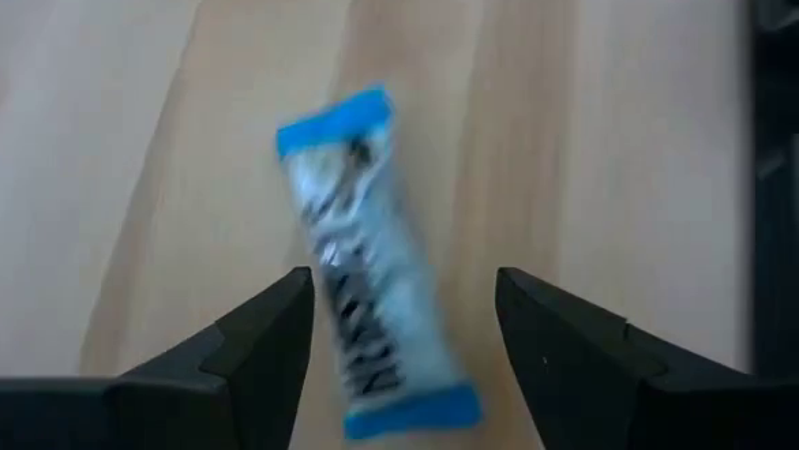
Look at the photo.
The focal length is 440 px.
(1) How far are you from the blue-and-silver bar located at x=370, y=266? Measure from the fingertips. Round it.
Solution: 0.01 meters
